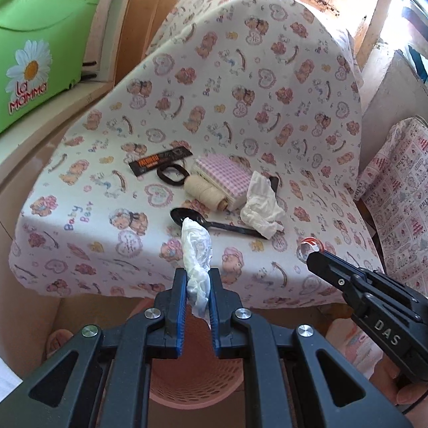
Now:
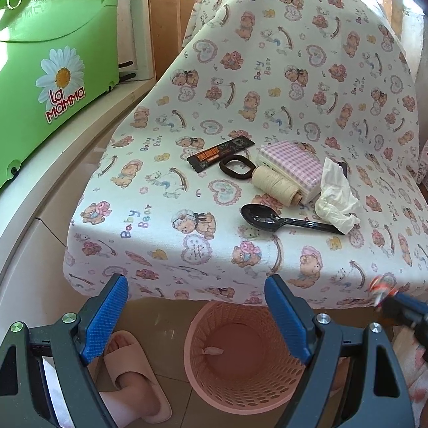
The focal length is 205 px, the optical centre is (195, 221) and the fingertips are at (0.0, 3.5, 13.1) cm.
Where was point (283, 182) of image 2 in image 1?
[212, 190]
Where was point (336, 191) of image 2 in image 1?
[261, 200]
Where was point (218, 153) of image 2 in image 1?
[157, 160]
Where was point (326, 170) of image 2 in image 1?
[253, 181]
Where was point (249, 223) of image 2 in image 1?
[177, 224]
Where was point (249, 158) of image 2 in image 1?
[185, 166]
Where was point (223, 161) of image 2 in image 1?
[160, 168]
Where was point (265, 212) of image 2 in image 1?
[192, 215]
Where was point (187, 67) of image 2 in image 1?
[143, 77]
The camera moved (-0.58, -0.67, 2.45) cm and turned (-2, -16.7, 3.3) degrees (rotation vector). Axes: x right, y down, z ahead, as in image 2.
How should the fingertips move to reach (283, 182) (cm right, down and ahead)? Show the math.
Same point in image 1: (212, 190)
Lens distortion: small
Without the rotation = (212, 190) rotated by (2, 16.7, -3.3) degrees = (274, 177)
Parallax in x = 274 - 283 = -9 px, too small to triangulate
Estimated depth ≈ 17.8 cm
Right of the camera ≈ 8.4 cm
Down from the camera ≈ -3.7 cm
Offset = (right, down, depth) - fingertips = (8.4, -3.7, 17.8) - (0.0, 3.5, 13.1) = (8.4, -7.2, 4.7) cm
Would closing now pinch that exact spot? no
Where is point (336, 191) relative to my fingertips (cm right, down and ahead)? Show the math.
Same point in image 1: (261, 200)
Lens distortion: too large to triangulate
Estimated depth ≈ 17.0 cm
Right of the camera ≈ 14.3 cm
Down from the camera ≈ -3.0 cm
Offset = (right, down, depth) - fingertips = (14.3, -3.0, 17.0) - (0.0, 3.5, 13.1) = (14.3, -6.5, 3.9) cm
Would closing now pinch that exact spot? no
